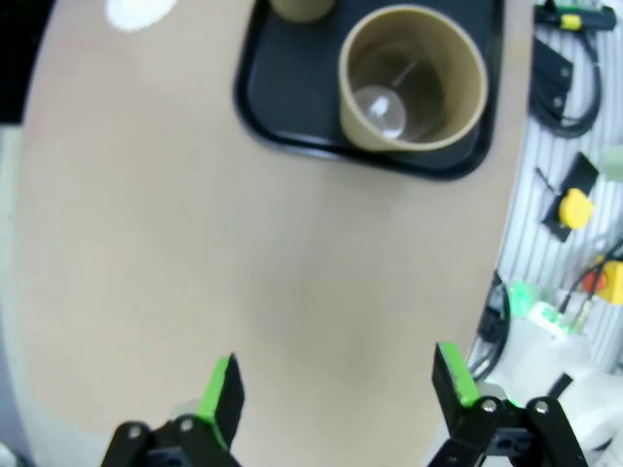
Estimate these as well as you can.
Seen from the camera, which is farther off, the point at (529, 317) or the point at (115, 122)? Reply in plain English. The point at (529, 317) is further.
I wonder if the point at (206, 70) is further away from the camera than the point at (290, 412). No
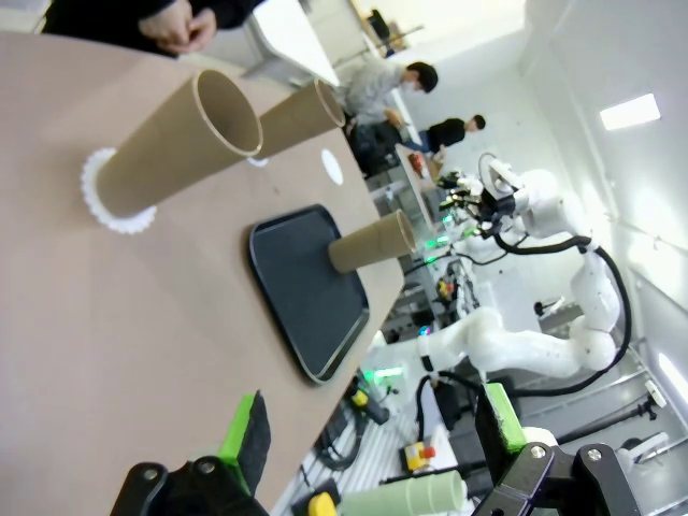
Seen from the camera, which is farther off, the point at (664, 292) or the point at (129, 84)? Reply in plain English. The point at (664, 292) is further.
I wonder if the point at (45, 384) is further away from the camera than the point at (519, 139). No
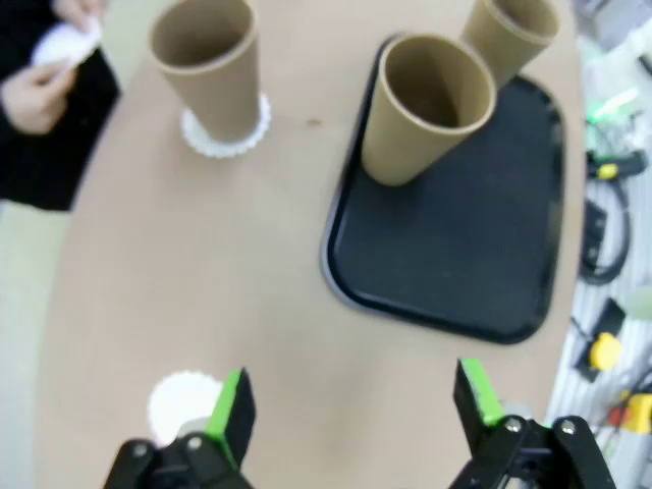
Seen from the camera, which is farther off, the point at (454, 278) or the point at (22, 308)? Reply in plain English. The point at (22, 308) is further.
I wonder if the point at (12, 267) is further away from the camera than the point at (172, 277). Yes
